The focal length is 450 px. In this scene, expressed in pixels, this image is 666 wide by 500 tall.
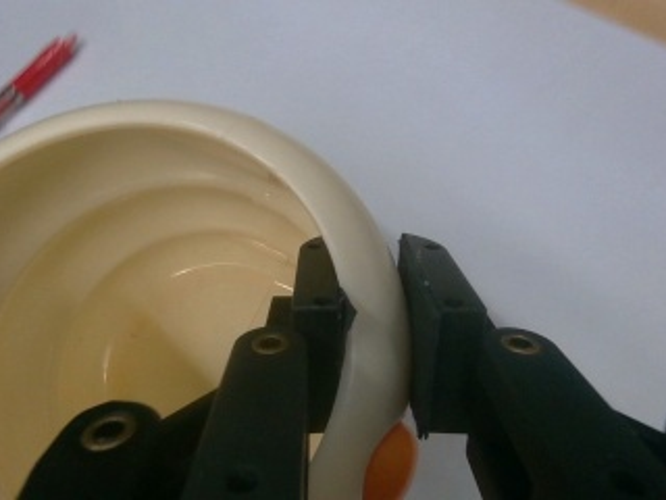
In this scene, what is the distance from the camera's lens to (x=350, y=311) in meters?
0.079

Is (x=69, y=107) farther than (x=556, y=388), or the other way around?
(x=69, y=107)

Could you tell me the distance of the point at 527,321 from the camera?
19.1cm

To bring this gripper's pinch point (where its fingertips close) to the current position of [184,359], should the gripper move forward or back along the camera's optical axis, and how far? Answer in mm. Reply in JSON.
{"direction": "forward", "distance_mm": 47}

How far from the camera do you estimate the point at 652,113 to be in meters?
0.235

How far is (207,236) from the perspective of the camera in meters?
0.138

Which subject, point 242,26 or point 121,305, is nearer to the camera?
point 121,305

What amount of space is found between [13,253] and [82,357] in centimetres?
4.3

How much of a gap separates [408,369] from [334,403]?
0.015 meters

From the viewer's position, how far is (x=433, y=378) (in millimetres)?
74

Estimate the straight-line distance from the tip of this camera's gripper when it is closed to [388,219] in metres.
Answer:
0.108

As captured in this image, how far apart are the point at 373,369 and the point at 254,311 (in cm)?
8.6

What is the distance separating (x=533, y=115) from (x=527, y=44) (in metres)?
0.054

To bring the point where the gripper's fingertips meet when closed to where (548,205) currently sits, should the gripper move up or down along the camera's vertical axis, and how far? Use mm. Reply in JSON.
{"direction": "up", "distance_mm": 30}

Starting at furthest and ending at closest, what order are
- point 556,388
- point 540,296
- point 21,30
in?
1. point 21,30
2. point 540,296
3. point 556,388

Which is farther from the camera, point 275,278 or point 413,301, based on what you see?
point 275,278

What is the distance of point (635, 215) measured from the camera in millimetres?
210

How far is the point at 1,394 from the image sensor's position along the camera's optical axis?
0.124 meters

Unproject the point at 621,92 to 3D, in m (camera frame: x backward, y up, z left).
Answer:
(-0.242, 0.084, -0.153)

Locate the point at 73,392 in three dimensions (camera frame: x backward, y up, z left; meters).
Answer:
(-0.143, -0.046, 0.084)

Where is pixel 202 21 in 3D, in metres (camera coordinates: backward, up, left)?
(-0.290, 0.148, 0.084)

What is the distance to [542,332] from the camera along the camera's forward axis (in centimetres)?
18.8

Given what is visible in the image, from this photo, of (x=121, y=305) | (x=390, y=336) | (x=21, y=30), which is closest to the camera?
(x=390, y=336)

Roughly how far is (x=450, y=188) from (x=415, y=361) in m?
0.156

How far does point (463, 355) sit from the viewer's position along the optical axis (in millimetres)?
73

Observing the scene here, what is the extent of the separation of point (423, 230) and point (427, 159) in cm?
4.1

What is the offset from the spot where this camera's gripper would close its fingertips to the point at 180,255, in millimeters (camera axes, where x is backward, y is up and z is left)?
(-35, 7, 57)
